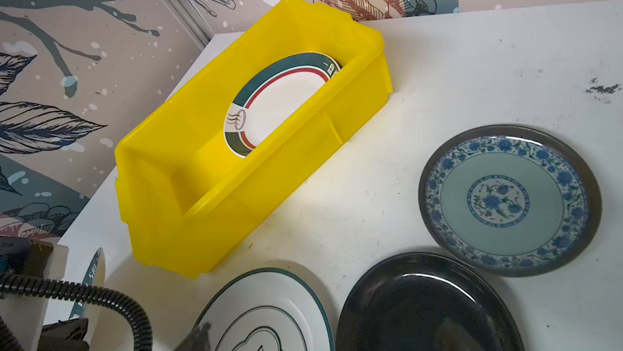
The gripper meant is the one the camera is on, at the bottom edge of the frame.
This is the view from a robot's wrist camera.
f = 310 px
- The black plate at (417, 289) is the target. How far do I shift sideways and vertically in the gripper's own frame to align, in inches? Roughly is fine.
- The gripper should go 3 inches to the right and 5 inches down.
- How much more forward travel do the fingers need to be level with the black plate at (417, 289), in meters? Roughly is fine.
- Looks like 0.15 meters.
